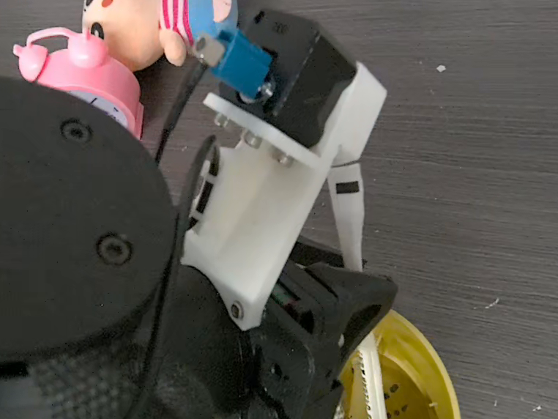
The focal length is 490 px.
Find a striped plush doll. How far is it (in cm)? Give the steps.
Pixel: (151, 16)
Opposite edges: (83, 19), (236, 2)
Size in pixels = √((236 - 83)² + (19 - 2)²) = 154 px
Real size ≈ 15.8 cm
Depth = focal length × real size / size in pixels = 490 × 15.8 / 154 = 50.3 cm
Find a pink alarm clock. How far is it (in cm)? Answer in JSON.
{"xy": [83, 71], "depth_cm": 46.5}
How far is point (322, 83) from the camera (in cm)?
15.1
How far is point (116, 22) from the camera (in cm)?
49.9
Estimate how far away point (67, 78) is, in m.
0.467
